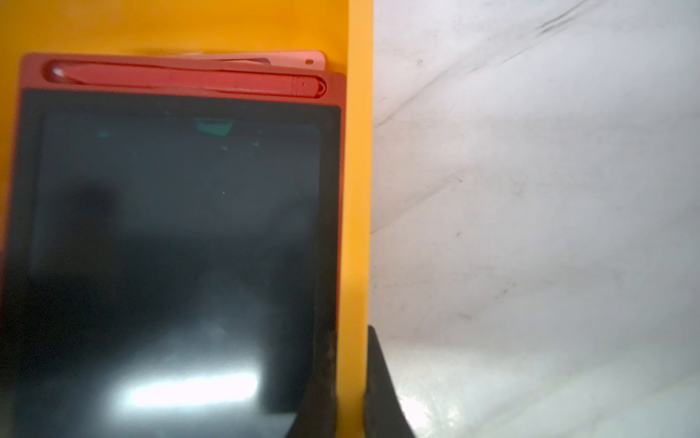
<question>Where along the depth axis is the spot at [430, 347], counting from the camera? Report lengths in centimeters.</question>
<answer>About 12.8 cm.</answer>
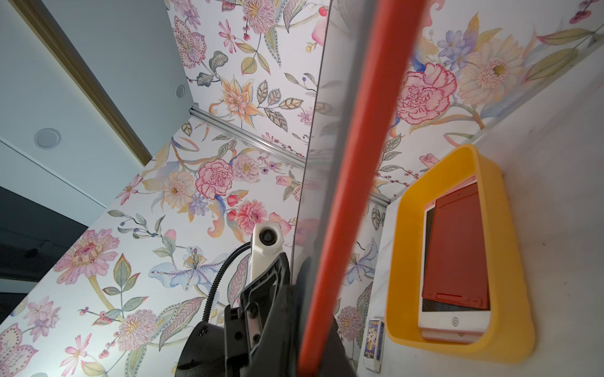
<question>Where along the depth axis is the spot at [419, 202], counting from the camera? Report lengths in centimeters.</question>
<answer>About 55.2 cm.</answer>
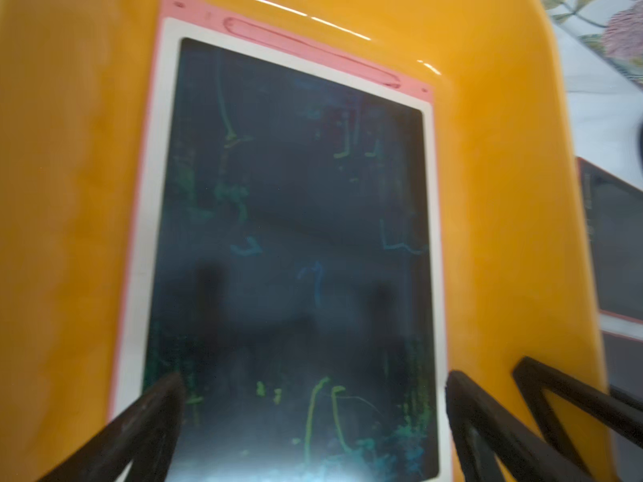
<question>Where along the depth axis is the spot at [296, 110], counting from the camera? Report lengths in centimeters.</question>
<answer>About 15.7 cm.</answer>
